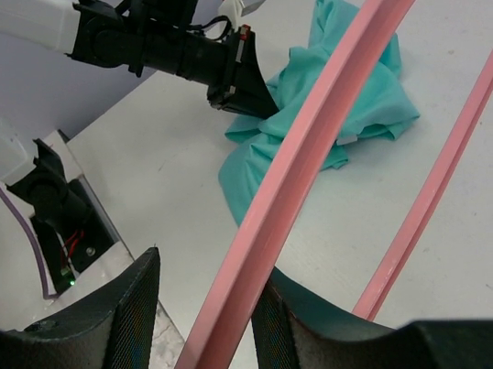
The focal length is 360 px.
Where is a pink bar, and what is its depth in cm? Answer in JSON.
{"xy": [223, 319], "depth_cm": 10.1}
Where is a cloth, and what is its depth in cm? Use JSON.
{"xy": [381, 113], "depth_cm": 43.3}
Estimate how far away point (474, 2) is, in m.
0.548
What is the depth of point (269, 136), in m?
0.485
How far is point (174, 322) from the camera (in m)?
0.448
